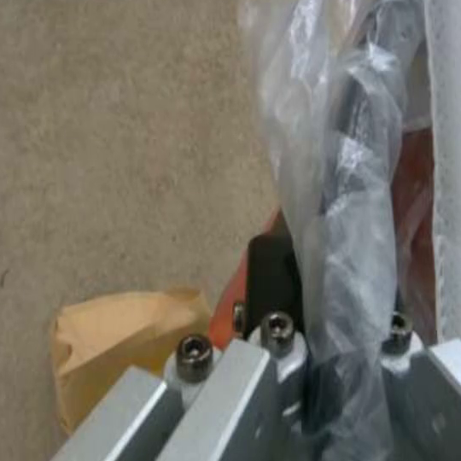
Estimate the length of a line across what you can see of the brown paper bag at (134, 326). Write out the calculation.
Actual size ≈ 14.6 cm
Edges: (55, 378), (192, 289)
Size in pixels = √((192 − 55)² + (378 − 289)²) = 163 px
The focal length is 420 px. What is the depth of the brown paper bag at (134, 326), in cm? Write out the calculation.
Depth = focal length × actual size / size in pixels = 420 × 14.6 / 163 = 37.6 cm
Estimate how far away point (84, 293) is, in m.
0.444
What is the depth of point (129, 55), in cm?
54.3
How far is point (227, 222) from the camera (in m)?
0.520
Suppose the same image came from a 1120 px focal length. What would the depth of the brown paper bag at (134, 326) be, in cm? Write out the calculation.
Depth = focal length × actual size / size in pixels = 1120 × 14.6 / 163 = 100.3 cm
